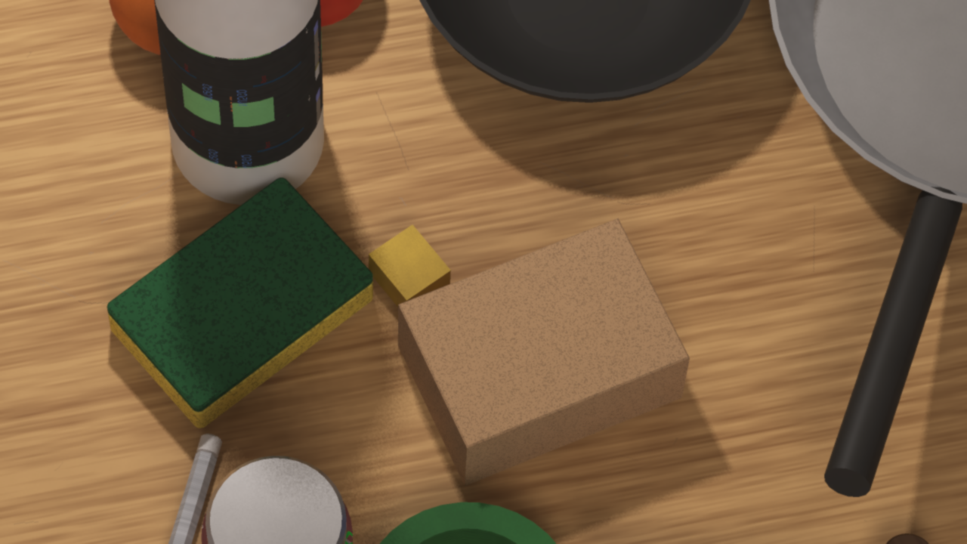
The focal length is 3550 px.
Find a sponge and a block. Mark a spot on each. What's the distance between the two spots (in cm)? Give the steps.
Sponge: at (240, 301), depth ≈ 169.0 cm
Block: at (408, 267), depth ≈ 170.8 cm
Difference in the image plane ≈ 8.1 cm
Depth difference = 170.8 − 169.0 = 1.8 cm
Straight-line distance = √(difference in the image plane² + depth difference²) = √(8.1² + 1.8²) = 8.3 cm
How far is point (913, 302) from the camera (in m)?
1.667
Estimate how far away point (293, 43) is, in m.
1.615
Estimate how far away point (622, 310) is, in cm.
166.9
